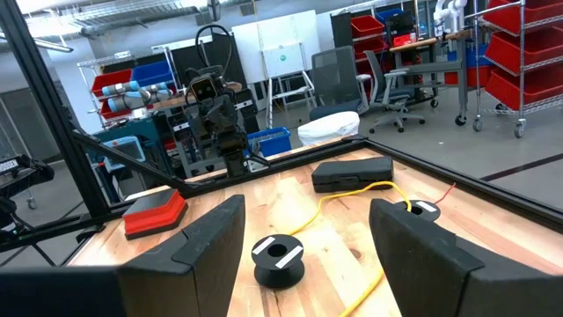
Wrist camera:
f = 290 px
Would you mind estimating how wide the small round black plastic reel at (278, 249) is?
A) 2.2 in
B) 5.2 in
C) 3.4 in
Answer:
A
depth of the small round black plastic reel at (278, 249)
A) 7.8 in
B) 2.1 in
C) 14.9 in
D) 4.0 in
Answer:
C
